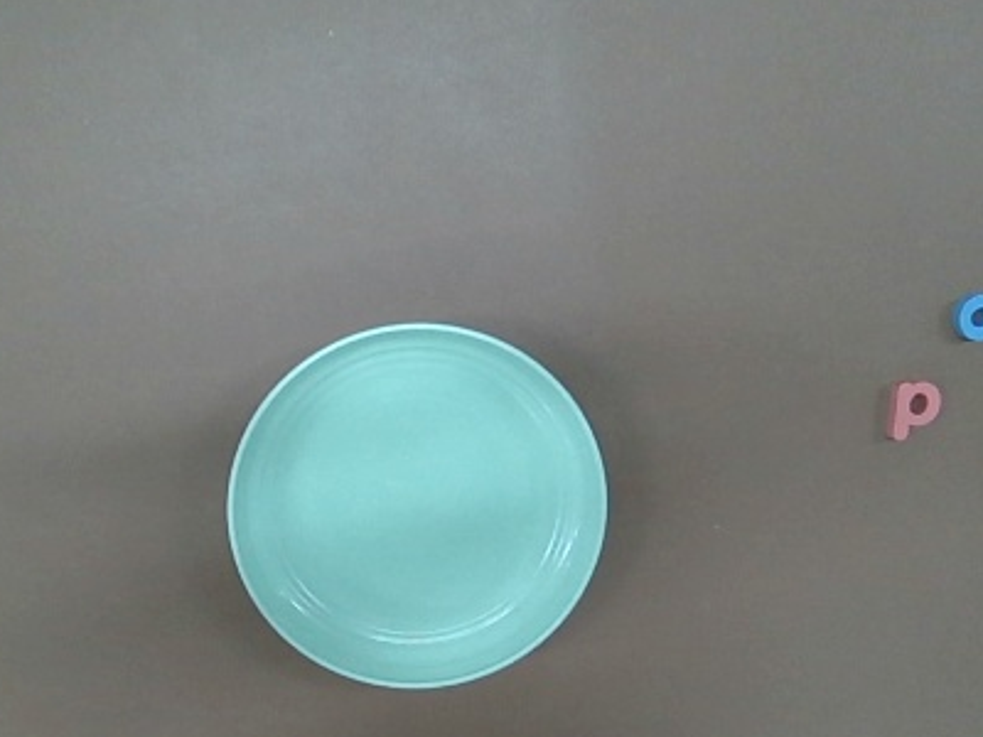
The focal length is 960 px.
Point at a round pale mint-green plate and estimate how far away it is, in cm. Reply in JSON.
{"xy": [421, 495], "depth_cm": 51.7}
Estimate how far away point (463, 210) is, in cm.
48.8
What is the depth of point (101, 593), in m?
0.528
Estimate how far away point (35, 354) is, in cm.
49.5
